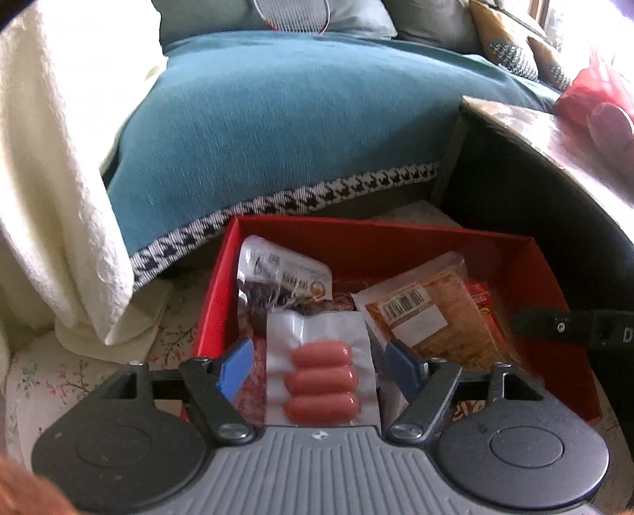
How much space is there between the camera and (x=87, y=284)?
15.4 cm

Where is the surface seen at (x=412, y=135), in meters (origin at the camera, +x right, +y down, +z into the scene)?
(0.095, -0.142, 0.268)

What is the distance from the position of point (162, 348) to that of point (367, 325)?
17.0cm

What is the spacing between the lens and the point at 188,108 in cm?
18.4

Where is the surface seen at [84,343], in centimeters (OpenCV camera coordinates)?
(-21.5, 6.3, 20.4)

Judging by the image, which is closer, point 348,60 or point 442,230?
point 442,230

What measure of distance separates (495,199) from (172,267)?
35.4 centimetres

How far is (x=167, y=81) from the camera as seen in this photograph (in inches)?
9.12

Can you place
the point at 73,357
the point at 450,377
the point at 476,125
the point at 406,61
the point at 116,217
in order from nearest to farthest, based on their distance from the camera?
the point at 450,377, the point at 116,217, the point at 73,357, the point at 476,125, the point at 406,61

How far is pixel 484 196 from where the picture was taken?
30.6 cm

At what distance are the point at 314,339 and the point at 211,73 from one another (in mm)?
260

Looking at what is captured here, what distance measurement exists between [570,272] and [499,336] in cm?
13.1

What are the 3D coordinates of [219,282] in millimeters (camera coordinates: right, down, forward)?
(-67, 5, 192)

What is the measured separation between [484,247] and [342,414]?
19.1cm

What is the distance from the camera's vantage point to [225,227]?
0.230m

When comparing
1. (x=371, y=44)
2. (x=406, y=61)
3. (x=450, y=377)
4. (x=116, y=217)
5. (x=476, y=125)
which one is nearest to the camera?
(x=450, y=377)

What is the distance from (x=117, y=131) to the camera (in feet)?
0.622

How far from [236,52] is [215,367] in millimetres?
437

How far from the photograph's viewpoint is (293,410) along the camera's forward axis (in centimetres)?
16.7

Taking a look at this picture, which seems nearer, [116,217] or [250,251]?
[116,217]

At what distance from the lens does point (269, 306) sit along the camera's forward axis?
0.673ft

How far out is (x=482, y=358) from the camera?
0.564 ft
